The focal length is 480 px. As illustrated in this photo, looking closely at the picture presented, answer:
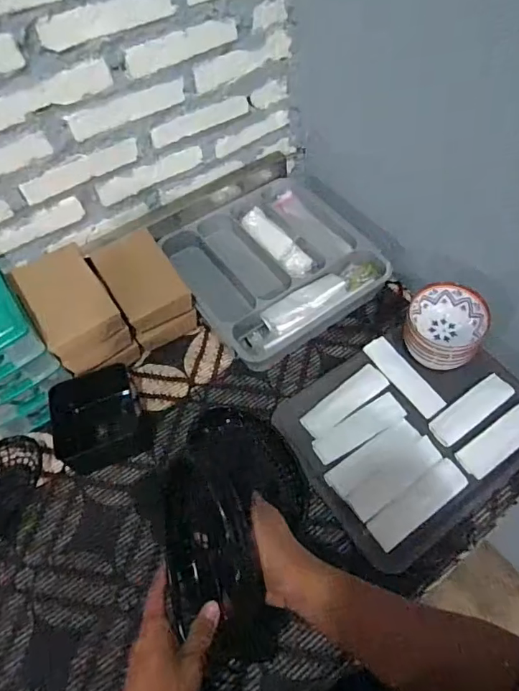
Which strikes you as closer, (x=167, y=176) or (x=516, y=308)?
(x=516, y=308)

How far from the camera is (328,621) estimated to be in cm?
45.0

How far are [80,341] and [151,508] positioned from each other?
270mm

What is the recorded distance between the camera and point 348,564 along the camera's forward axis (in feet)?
2.05

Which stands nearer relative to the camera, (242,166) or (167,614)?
(167,614)

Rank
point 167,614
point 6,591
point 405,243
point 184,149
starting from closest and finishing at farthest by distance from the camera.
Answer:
point 167,614
point 6,591
point 184,149
point 405,243

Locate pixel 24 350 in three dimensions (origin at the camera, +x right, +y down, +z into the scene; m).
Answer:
(-0.323, 0.004, 0.690)

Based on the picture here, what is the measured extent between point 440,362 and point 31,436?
2.103 ft

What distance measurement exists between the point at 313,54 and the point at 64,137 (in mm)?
480

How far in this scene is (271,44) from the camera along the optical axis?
0.79 metres

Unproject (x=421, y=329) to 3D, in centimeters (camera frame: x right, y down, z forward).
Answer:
(25.8, -2.7, 73.3)

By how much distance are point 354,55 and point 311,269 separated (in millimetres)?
391

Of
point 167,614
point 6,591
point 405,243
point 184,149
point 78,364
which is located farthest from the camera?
point 405,243

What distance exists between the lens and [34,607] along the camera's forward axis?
2.180 feet

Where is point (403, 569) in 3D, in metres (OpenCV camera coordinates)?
(0.186, 0.284, 0.616)

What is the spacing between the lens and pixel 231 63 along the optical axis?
2.546ft

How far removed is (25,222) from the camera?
2.585ft

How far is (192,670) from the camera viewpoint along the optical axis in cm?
44.5

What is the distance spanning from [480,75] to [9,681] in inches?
39.91

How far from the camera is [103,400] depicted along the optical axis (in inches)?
29.80

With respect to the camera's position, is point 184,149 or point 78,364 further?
point 184,149

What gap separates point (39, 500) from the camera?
0.73 metres

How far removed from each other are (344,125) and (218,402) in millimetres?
591
